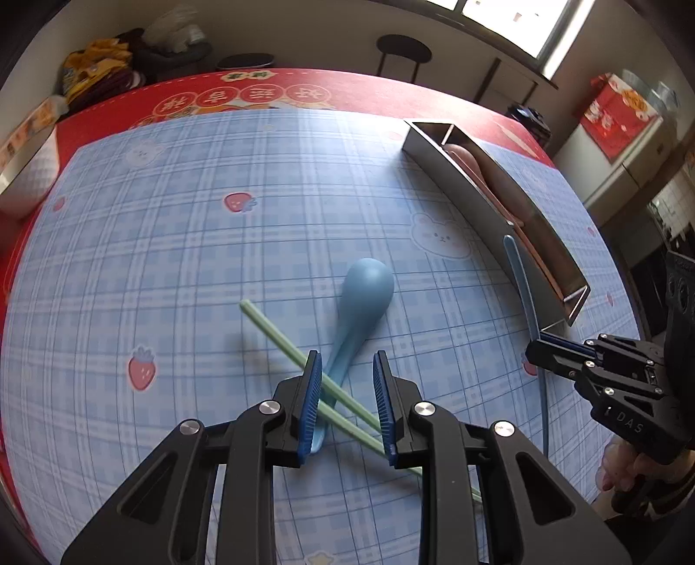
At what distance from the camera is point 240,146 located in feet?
0.81

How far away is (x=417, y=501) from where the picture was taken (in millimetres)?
135

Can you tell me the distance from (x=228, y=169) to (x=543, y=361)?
12.28 inches

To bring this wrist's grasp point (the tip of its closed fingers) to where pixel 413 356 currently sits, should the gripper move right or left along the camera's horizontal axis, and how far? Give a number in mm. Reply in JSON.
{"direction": "right", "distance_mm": 49}

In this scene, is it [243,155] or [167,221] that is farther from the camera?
[243,155]

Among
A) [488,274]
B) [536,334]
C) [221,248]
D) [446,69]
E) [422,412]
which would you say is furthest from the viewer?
[446,69]

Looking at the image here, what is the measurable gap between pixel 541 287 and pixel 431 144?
0.18 meters

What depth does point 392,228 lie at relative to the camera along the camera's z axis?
23.1 centimetres

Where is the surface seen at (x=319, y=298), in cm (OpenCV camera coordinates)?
(-1.8, 0.6, 18.9)

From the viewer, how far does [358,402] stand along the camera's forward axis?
15.1cm

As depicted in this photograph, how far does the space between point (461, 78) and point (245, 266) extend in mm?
1479

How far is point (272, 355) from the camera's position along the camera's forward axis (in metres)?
0.16

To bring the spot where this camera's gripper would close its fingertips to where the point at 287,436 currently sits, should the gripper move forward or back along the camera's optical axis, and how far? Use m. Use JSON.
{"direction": "back", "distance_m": 0.062}

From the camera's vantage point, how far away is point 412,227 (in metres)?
0.24

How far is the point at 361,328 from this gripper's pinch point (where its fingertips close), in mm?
45

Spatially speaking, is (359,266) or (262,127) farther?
(262,127)

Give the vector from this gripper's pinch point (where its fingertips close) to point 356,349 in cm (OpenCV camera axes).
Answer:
(0.7, 0.5, 4.1)

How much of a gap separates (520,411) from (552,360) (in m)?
0.08

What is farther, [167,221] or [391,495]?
[167,221]

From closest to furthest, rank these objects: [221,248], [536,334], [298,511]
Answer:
1. [298,511]
2. [536,334]
3. [221,248]

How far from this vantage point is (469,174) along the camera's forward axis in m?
0.27

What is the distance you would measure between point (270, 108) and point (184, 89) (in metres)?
0.20

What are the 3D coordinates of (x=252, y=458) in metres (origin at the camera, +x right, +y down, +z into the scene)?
(-0.023, 0.042, 0.054)

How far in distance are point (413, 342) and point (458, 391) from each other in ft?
0.17

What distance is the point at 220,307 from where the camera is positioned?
0.559ft

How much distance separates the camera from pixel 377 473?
0.14m

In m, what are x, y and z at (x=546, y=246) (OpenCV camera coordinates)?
(0.240, -0.051, 0.250)
